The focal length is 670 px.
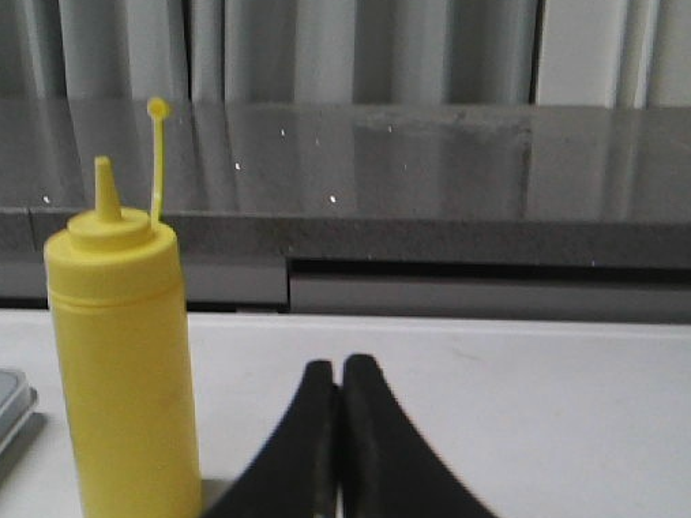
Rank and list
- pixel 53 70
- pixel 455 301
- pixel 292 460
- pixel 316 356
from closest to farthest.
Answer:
pixel 292 460
pixel 316 356
pixel 455 301
pixel 53 70

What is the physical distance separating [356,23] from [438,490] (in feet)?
3.607

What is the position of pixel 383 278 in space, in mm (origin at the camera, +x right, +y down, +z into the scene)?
(35, 18, 615)

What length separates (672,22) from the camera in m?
1.061

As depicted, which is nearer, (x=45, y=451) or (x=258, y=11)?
(x=45, y=451)

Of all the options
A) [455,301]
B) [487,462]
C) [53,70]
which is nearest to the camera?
[487,462]

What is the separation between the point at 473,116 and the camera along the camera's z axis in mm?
1021

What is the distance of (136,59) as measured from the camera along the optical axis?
1.128 metres

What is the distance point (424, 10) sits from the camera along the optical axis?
3.600ft

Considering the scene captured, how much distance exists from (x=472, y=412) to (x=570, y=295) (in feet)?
0.602

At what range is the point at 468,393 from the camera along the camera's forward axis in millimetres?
492

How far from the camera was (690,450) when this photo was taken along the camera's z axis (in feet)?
1.420

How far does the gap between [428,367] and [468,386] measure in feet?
0.126

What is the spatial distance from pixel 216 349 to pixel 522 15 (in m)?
0.799

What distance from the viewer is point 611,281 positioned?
599 millimetres

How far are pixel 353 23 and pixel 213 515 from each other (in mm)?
1102

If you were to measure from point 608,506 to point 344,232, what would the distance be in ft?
0.935

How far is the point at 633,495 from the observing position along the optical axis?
0.397 metres

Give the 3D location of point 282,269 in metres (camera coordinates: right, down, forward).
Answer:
(-0.057, 0.009, 0.605)

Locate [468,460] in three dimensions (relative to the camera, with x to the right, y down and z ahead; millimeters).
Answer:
(76, 124, 425)

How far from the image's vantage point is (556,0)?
1.057 metres

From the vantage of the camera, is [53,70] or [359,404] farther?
[53,70]

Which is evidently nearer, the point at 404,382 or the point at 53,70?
the point at 404,382
